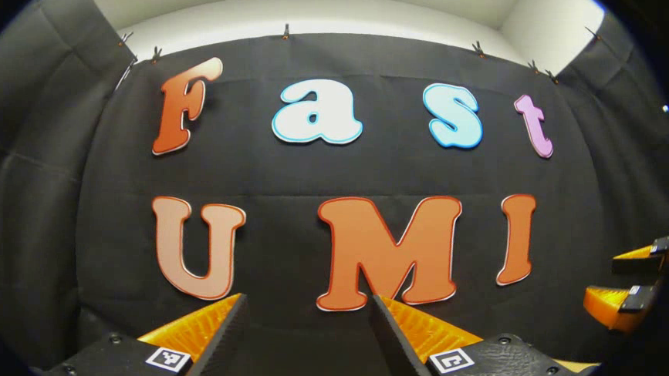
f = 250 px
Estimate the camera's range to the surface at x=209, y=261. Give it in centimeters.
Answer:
Approximately 52.4 centimeters
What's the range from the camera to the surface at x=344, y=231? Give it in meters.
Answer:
Approximately 0.533 meters
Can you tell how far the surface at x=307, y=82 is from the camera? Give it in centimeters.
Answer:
Approximately 65.3 centimeters
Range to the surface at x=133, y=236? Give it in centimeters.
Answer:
Approximately 54.3 centimeters
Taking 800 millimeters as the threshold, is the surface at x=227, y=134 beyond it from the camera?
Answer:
No
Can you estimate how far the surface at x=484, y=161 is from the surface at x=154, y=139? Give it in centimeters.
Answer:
Approximately 99.3 centimeters
